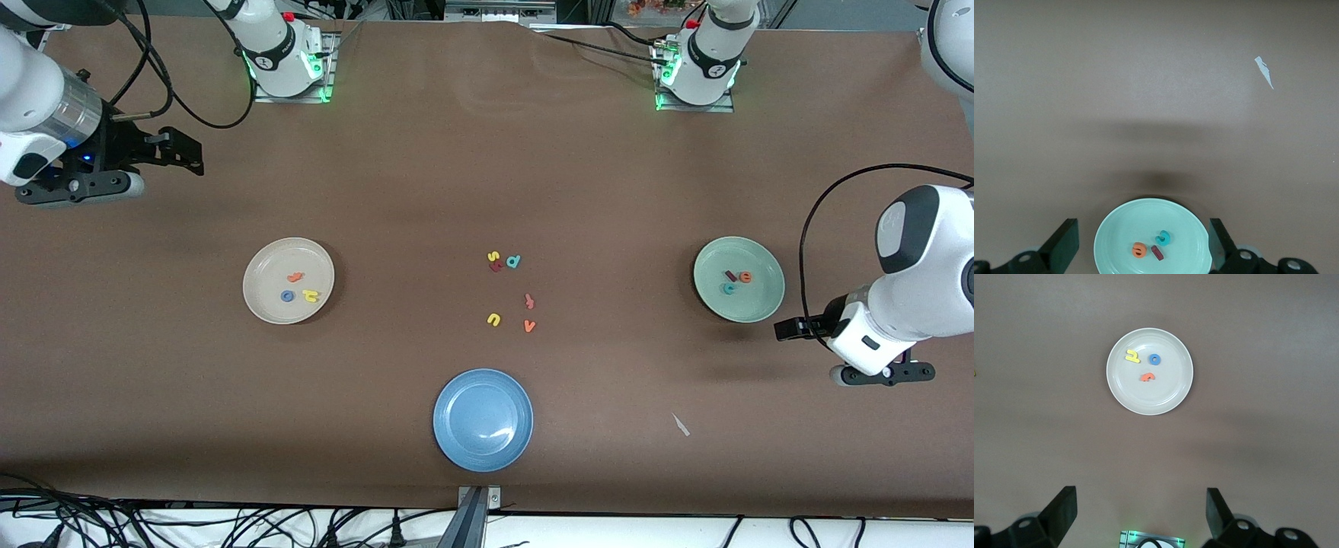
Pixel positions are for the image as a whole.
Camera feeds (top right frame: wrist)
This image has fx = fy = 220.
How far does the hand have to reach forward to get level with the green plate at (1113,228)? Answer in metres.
About 0.202 metres.
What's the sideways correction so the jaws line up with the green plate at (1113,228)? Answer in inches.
2.6 inches to the left.
